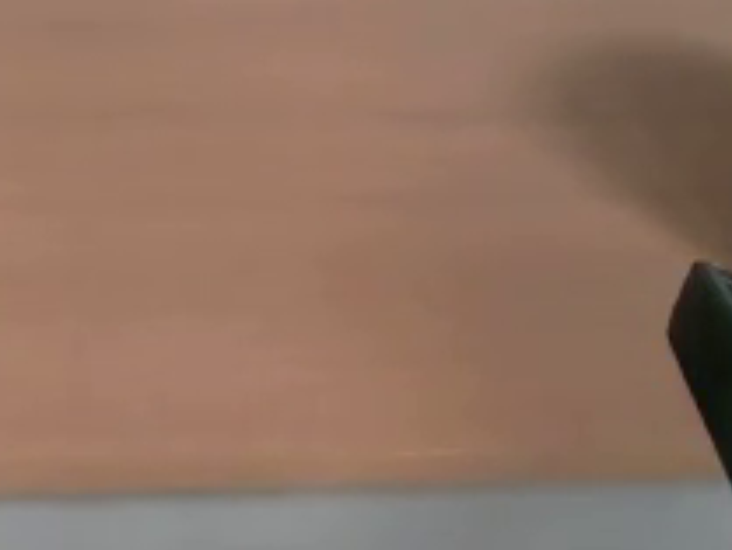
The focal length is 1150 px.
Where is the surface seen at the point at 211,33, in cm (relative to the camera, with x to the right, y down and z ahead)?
(-9.7, -14.7, 69.3)

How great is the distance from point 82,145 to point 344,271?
0.546ft

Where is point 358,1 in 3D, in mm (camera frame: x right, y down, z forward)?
(-9, -173, 741)

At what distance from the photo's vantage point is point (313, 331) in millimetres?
489

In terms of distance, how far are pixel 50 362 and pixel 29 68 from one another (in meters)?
0.252

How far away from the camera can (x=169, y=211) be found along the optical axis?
1.788ft

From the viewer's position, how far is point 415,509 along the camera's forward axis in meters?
0.440

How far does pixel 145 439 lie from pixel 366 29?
362 mm

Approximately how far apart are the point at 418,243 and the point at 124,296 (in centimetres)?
14.1

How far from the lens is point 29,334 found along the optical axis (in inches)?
18.44

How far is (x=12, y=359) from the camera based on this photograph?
1.495 ft

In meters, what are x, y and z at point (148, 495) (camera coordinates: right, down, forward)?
(-0.082, 0.081, 0.410)

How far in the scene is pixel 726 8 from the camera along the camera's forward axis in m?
0.772

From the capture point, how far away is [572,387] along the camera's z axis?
0.477 m

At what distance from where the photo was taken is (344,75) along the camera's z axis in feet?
2.172

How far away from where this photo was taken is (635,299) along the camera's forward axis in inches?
20.71

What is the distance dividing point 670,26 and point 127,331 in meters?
0.427

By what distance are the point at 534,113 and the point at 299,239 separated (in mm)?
177
